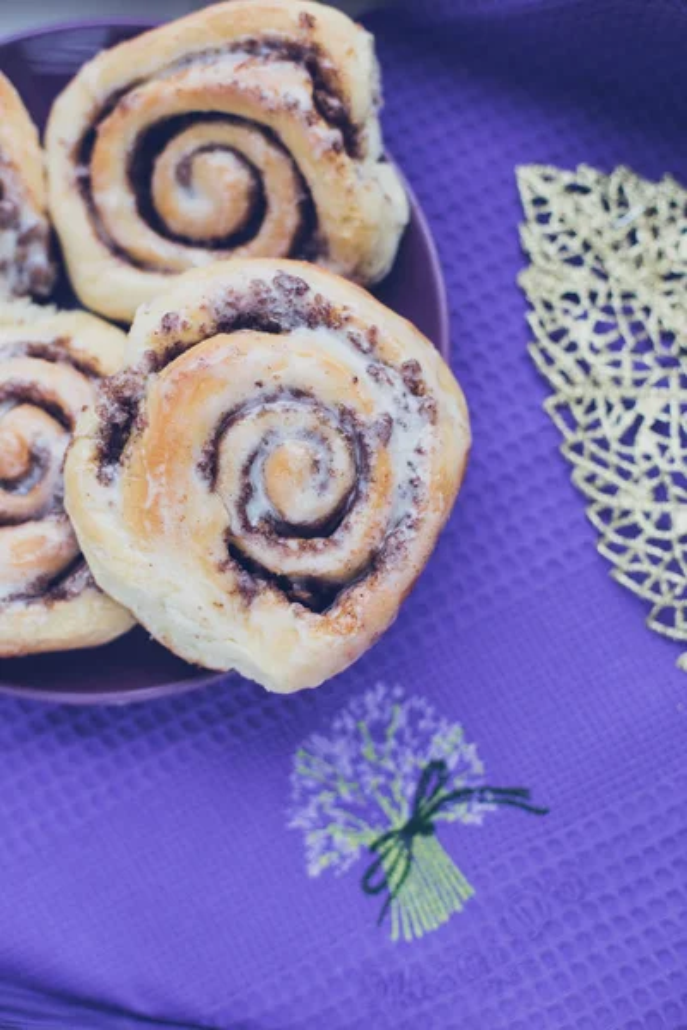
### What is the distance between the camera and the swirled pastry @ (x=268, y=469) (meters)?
It's roughly 0.358 meters from the lens.

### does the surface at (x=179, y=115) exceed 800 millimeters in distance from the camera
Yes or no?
no

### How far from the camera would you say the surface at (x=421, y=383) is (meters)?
It's 0.368 meters away.

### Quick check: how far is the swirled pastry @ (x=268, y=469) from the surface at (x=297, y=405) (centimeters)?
About 1.5 centimeters, straight-line.

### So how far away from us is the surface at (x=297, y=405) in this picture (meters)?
Somewhere near 0.360 meters.

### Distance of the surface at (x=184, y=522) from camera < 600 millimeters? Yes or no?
yes

